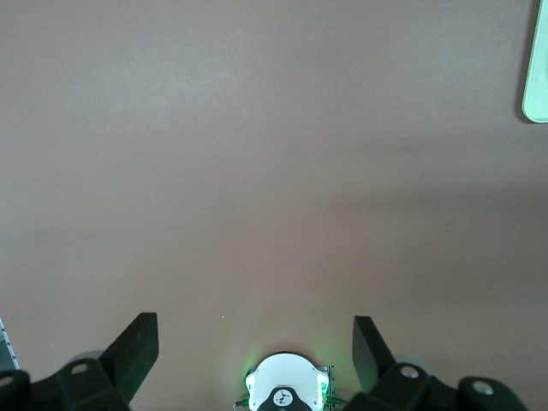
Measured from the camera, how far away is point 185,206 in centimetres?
65.1

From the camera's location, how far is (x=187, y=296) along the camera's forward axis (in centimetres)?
71.1

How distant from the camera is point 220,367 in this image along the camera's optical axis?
76.1cm

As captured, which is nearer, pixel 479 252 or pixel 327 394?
pixel 479 252

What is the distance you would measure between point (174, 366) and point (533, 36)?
948 millimetres

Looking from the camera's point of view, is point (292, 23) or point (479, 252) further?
point (479, 252)

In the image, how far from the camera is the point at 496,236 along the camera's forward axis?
63.3 cm

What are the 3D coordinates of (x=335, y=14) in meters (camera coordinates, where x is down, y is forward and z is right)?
(-0.318, 0.540, 0.096)

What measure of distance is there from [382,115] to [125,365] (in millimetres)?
566

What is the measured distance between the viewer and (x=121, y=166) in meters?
0.634

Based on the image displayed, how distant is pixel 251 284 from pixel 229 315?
0.092 metres

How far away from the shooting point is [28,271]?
2.343ft

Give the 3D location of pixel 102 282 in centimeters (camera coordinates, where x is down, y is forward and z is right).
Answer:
(15.7, 71.2, -37.6)

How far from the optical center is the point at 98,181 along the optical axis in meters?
0.646

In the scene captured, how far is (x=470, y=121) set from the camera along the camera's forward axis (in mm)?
575

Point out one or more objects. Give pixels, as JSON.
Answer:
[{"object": "tray", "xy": [538, 86]}]

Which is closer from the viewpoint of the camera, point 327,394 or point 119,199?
point 119,199

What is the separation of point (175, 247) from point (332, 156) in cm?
36.2
